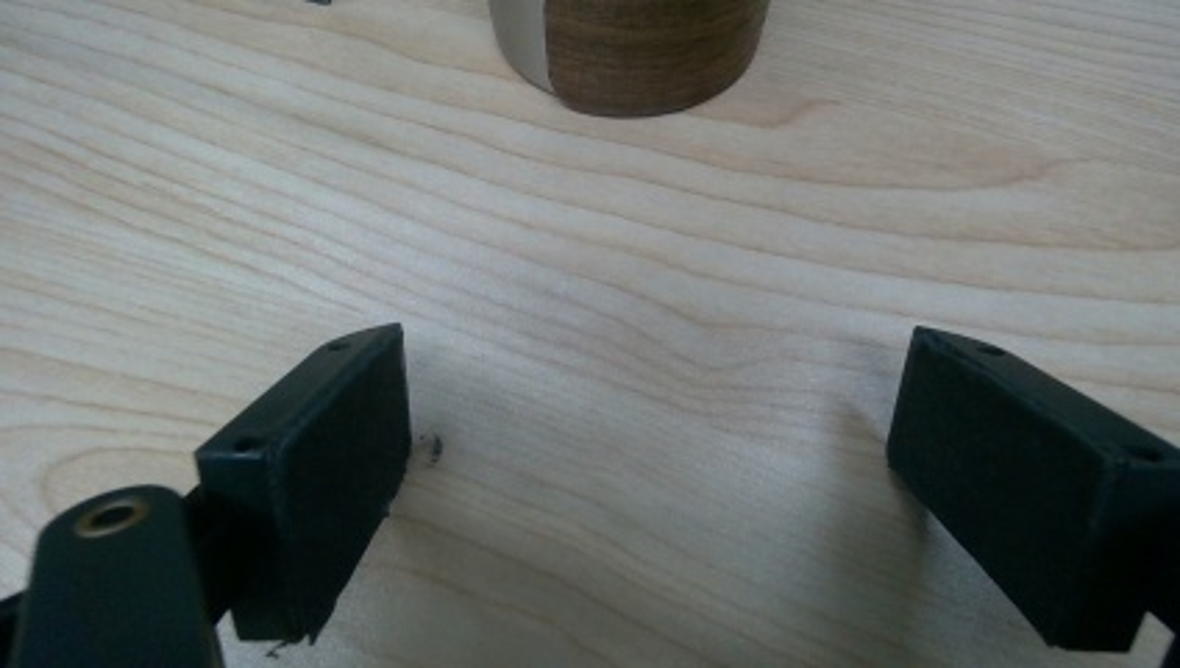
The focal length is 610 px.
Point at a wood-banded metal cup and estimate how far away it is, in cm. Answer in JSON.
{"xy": [627, 57], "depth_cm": 12.4}
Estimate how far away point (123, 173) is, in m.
0.13
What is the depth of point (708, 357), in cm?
11.1
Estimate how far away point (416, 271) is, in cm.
12.0
